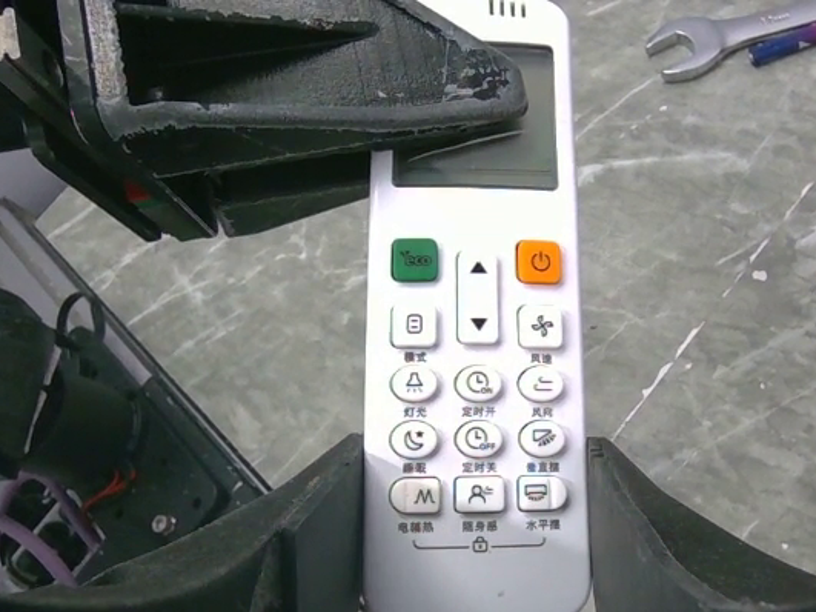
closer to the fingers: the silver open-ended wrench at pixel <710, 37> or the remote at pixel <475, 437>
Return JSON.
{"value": "remote"}
